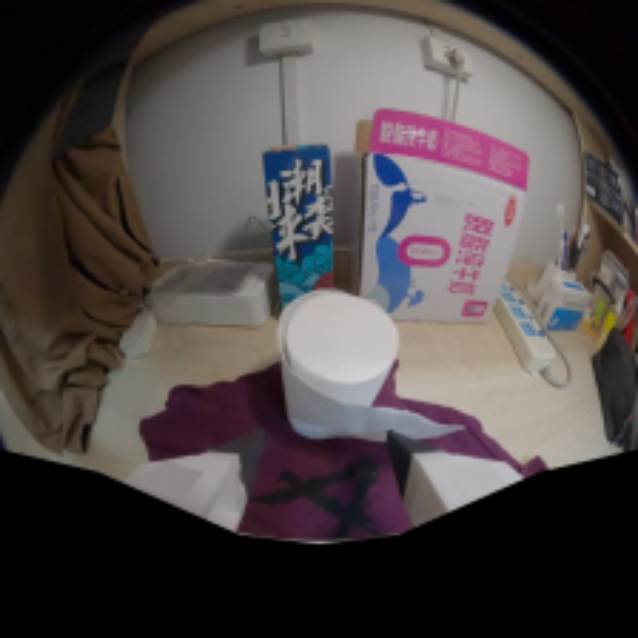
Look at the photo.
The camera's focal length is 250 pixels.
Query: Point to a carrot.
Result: Carrot not found
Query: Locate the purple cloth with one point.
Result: <320, 477>
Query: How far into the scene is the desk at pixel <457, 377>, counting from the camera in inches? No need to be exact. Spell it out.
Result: Eleven inches
